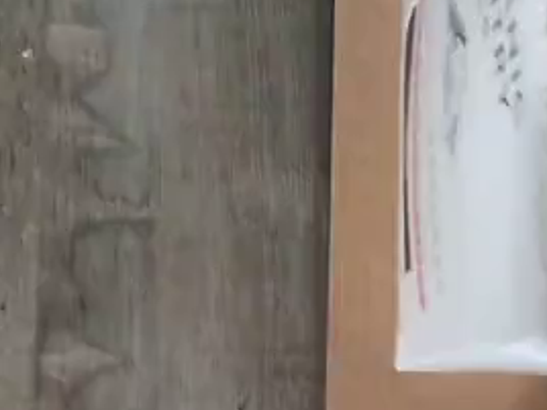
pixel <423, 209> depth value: 28.9 cm
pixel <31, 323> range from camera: 41.9 cm
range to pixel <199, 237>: 42.7 cm
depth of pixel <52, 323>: 41.9 cm
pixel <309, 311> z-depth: 42.5 cm
